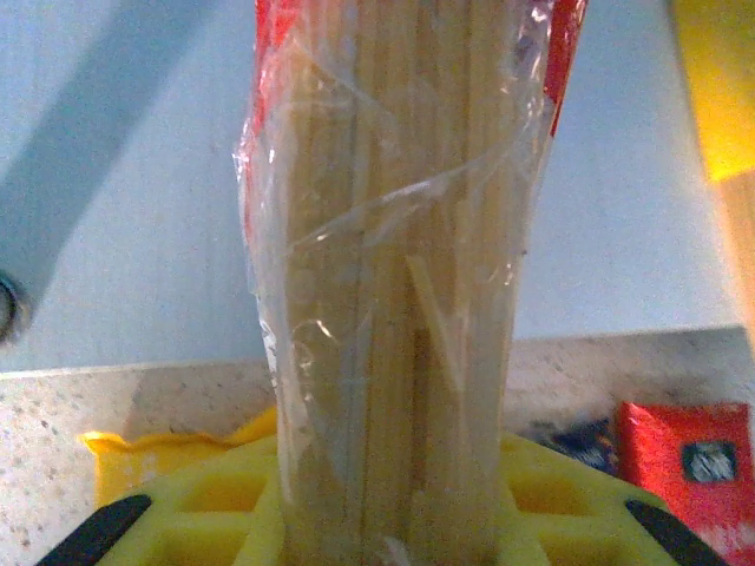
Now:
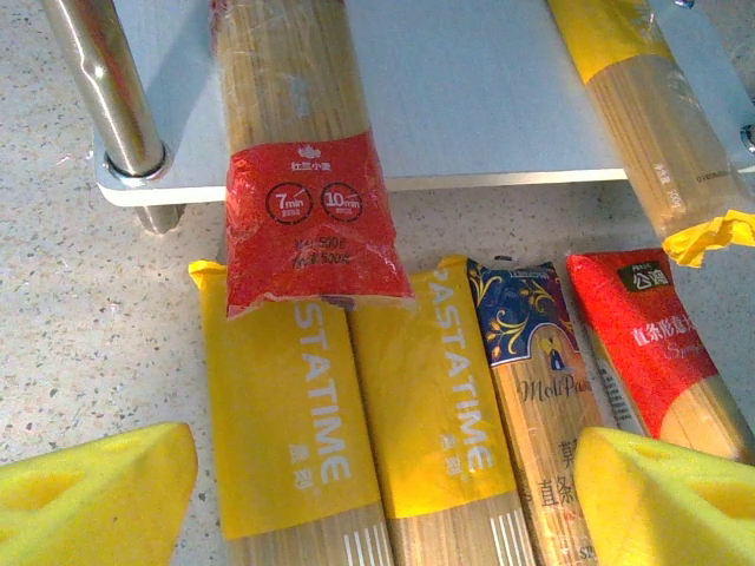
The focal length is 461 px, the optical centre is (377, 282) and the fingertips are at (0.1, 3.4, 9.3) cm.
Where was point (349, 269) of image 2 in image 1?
out of view
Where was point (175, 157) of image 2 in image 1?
[35, 312]
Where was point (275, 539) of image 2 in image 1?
out of view
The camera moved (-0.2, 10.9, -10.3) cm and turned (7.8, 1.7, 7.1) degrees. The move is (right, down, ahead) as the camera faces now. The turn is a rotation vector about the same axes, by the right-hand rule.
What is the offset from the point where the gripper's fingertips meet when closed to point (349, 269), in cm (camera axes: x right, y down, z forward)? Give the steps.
In image 1: out of view, so can't triangulate
Depth ≈ 21.5 cm
Right of the camera = (x − centre x) × depth / focal length = (349 − 377) × 21.5 / 461 = -1.3 cm
Down from the camera = (y − centre y) × depth / focal length = (269 − 282) × 21.5 / 461 = -0.6 cm
Offset = (right, down, depth) − fingertips = (-1.3, -0.6, 21.5) − (0.1, 3.4, 9.3) = (-1.4, -4.0, 12.2) cm
Between the fingers? no
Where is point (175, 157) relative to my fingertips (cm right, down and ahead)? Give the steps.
In image 1: (35, 312)
Lens distortion: small
Without the rotation = (35, 312) rotated by (-7.8, -1.7, -7.1) degrees = (15, 423)
Shift in y = 423 − 157 = 266 px
Pixels from centre = 423 − 282 = 141 px
Depth = (focal length × move down − pixels from centre × move ahead) / shift = (461 × 10.9 − 141 × (-10.3)) / 266 = (5024.9 − (-1452.3)) / 266 = 6477.2 / 266 = 24.4 cm
Right of the camera ≈ -10.8 cm
Down from the camera ≈ -6.7 cm
Offset = (right, down, depth) − fingertips = (-10.8, -6.7, 24.4) − (0.1, 3.4, 9.3) = (-10.9, -10.1, 15.1) cm
Between the fingers? no
